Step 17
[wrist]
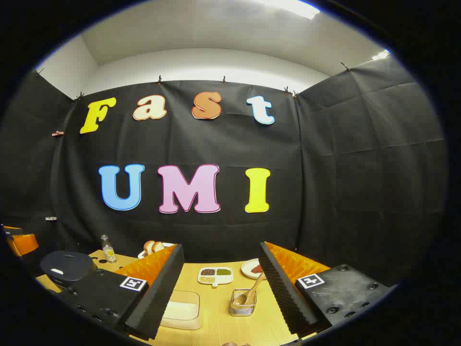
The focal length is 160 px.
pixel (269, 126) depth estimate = 108.0 cm
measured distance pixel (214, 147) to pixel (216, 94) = 51.5 cm
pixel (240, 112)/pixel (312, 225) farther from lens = pixel (240, 112)
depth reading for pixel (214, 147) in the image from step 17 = 93.4 cm
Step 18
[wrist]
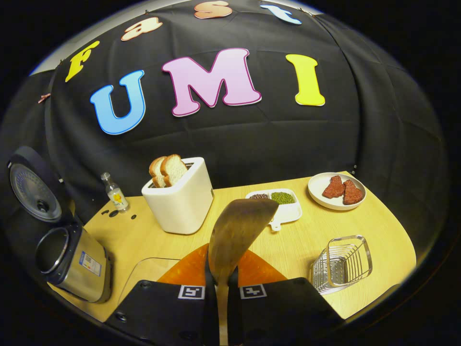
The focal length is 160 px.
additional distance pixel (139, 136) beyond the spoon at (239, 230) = 46.4 cm
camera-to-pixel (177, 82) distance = 46.9 cm
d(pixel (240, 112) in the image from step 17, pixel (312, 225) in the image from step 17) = 104.2 cm
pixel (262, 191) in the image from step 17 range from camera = 95.6 cm
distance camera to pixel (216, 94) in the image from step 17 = 102.5 cm
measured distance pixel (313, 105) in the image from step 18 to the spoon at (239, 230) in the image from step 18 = 69.9 cm
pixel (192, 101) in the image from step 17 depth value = 95.6 cm
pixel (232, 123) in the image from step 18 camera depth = 56.8 cm
